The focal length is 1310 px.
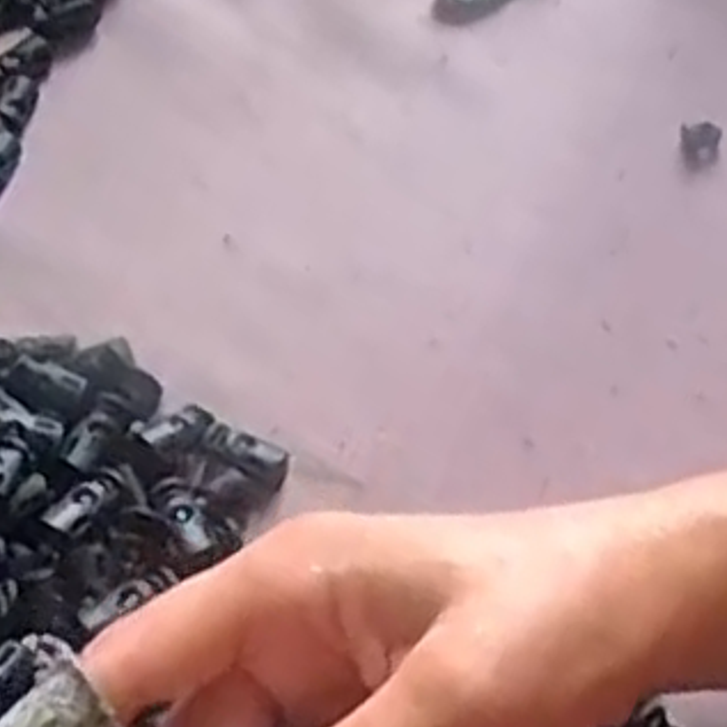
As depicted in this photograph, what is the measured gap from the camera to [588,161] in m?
0.487

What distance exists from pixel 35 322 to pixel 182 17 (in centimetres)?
16.3

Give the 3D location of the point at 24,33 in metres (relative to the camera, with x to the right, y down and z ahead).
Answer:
(-0.138, -0.135, 0.539)

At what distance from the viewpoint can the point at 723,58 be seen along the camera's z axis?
1.639 ft

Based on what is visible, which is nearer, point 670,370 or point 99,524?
point 99,524

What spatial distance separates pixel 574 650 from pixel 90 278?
261 mm

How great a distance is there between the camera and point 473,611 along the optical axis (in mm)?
273

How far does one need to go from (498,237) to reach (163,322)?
122mm

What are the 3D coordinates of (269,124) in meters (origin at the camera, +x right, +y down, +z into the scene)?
(-0.037, -0.094, 0.516)

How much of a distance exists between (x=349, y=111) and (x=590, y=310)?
0.134 metres

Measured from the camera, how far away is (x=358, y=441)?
426 millimetres

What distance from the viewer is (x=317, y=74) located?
0.525 meters

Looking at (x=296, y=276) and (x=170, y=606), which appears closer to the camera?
(x=170, y=606)

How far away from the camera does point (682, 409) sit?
419 millimetres

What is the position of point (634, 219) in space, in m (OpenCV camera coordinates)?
(0.098, -0.052, 0.468)

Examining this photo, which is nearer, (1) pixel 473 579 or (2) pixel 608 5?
(1) pixel 473 579

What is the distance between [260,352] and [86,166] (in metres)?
0.115

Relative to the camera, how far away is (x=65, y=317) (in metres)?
0.466

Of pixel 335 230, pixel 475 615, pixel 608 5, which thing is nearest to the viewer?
pixel 475 615

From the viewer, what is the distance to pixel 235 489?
41.5cm

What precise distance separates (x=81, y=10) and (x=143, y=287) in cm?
15.0

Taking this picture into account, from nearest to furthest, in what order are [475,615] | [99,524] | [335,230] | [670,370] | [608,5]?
1. [475,615]
2. [99,524]
3. [670,370]
4. [335,230]
5. [608,5]

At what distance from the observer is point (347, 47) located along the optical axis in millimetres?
533
